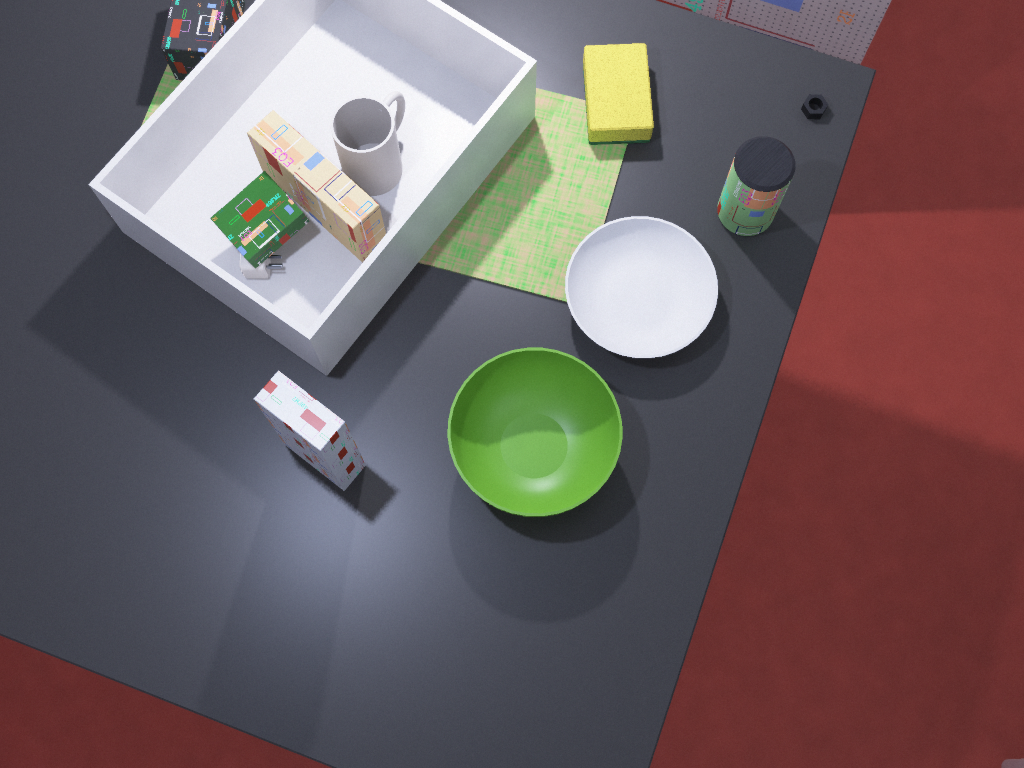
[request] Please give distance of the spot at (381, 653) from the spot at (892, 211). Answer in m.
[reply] 1.59m
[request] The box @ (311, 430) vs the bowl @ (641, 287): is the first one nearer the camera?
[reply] yes
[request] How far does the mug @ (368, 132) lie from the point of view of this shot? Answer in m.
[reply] 1.42m
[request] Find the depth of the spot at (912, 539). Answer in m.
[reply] 2.24m
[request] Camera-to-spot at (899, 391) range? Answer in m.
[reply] 2.33m
